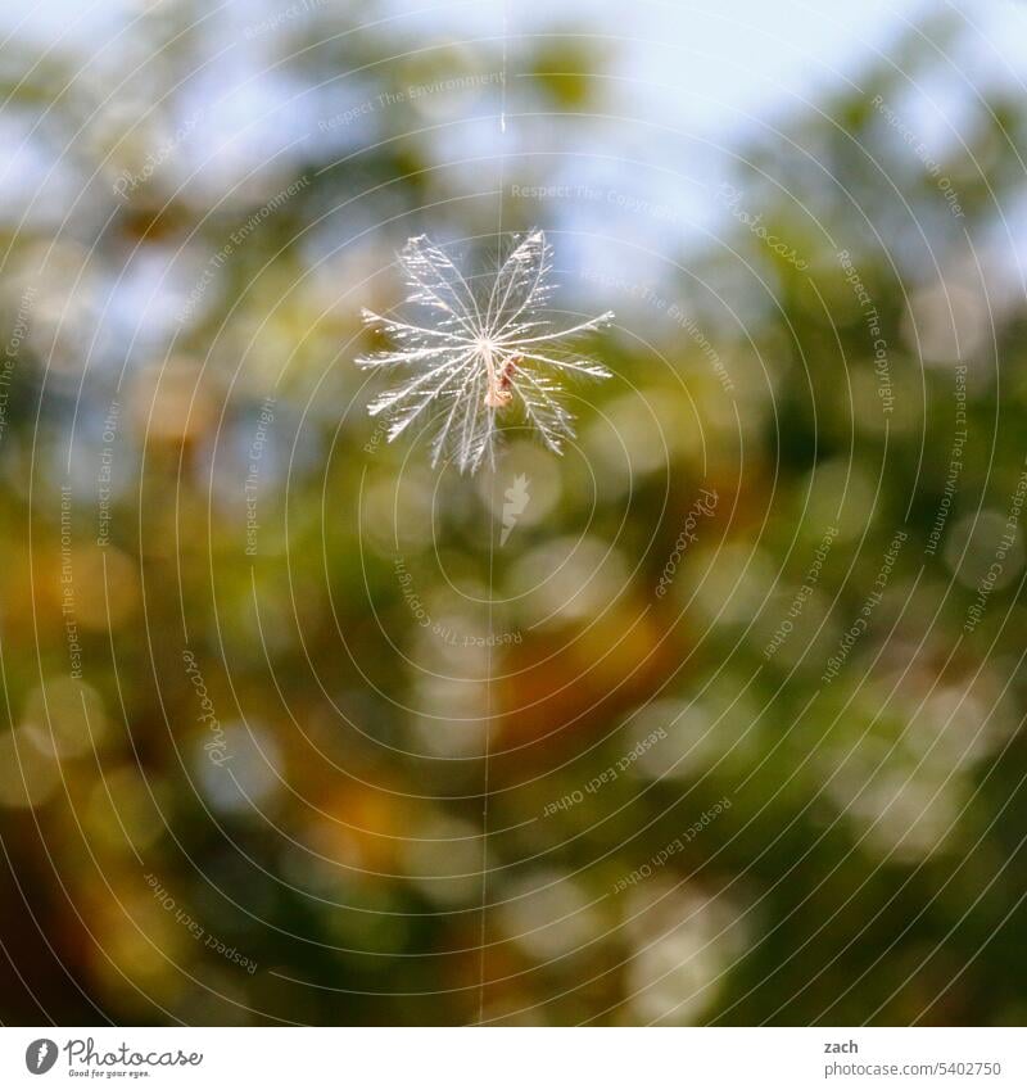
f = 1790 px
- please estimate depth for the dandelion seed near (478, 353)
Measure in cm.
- The dandelion seed near (478, 353) sits about 17.0 centimeters away.
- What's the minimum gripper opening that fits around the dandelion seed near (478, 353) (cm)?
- About 2.4 centimeters, judging by the image.
